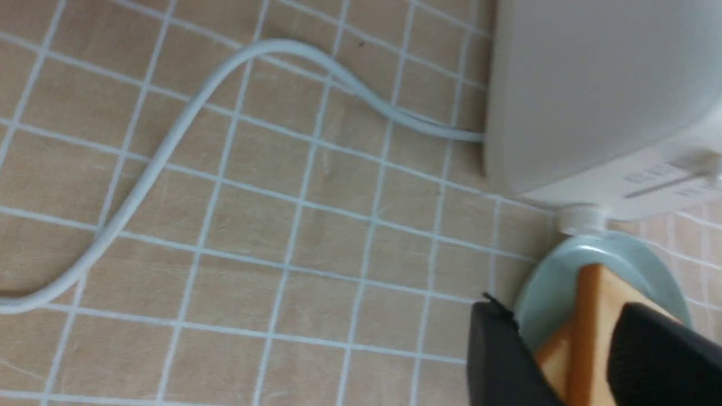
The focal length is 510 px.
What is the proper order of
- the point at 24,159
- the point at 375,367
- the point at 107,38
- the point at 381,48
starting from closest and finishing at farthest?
the point at 24,159, the point at 107,38, the point at 375,367, the point at 381,48

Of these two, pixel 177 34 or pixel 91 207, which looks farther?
pixel 177 34

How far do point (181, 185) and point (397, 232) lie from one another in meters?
0.135

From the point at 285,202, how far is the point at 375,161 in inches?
2.65

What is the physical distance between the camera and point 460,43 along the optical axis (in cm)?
37.9

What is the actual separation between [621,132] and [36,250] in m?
0.287

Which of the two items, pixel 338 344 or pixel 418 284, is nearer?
pixel 338 344

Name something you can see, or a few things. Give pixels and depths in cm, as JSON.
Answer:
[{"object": "distant toast", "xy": [588, 294], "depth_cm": 33.9}]

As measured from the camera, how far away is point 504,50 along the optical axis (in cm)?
34.5

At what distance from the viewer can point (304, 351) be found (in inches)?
11.46

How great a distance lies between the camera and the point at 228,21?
0.303 meters

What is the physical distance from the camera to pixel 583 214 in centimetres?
32.6

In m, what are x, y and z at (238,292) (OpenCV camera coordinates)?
(-0.067, 0.049, 0.280)

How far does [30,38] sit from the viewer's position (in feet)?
0.841

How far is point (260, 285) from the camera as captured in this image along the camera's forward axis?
0.286m

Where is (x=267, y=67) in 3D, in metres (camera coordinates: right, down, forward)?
(-0.056, -0.081, 0.309)

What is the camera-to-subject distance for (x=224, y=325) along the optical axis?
0.275 m

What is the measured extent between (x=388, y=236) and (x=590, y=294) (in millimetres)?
140
